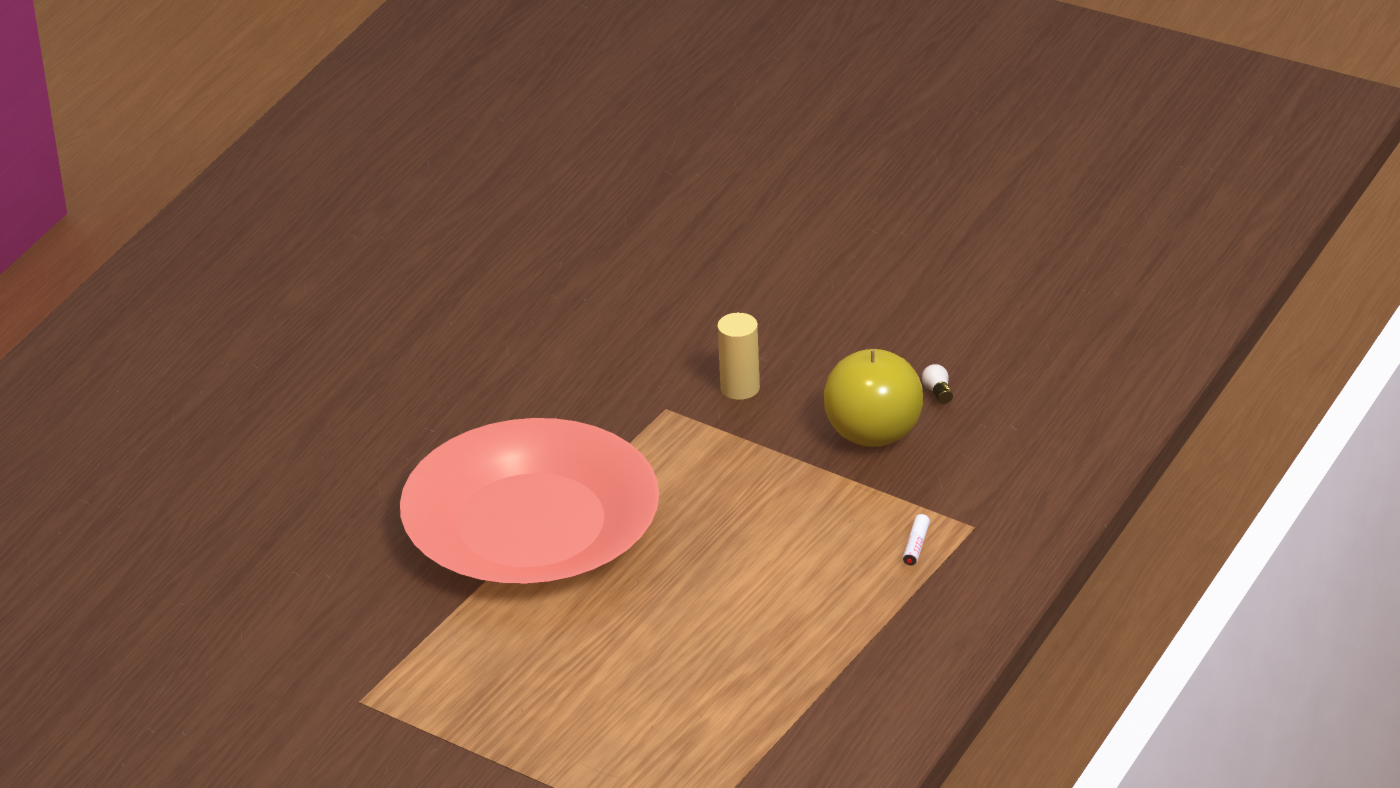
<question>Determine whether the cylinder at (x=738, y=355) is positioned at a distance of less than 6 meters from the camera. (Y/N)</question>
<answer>Y</answer>
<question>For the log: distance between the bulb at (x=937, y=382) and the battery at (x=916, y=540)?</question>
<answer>Somewhere around 0.17 meters.</answer>
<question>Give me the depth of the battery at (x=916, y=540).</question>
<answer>About 2.92 meters.</answer>
